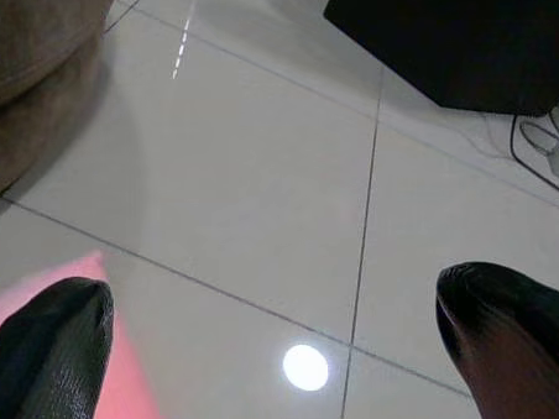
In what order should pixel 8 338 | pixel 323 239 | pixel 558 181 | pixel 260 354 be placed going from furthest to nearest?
pixel 558 181, pixel 323 239, pixel 260 354, pixel 8 338

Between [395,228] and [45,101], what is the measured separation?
579 mm

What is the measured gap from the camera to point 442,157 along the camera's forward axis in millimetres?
1072

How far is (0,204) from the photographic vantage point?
0.617 meters

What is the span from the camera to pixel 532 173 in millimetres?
1182

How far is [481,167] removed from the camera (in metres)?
1.113

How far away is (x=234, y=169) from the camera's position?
81.8cm

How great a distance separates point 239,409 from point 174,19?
0.795 m

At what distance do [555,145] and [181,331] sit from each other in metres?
1.076

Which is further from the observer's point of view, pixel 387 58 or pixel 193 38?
pixel 387 58

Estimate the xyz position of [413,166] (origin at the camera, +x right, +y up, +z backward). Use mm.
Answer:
(259, 83, -1010)

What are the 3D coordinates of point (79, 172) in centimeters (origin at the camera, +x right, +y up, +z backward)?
(-28.4, 5.2, -69.6)

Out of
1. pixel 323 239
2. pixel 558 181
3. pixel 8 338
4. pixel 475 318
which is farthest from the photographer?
pixel 558 181

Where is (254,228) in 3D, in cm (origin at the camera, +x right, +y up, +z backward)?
(-4.0, -2.9, -75.4)

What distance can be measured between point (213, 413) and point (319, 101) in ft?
2.226

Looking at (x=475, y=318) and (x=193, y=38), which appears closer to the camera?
(x=475, y=318)

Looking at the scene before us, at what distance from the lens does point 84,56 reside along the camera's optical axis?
0.632 m

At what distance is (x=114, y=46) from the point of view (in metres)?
0.900

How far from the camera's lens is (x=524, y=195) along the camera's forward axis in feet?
3.629

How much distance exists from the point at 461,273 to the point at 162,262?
582mm

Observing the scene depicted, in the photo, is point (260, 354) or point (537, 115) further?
point (537, 115)

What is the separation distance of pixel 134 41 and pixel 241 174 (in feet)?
1.145

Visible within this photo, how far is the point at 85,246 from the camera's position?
62.1 cm
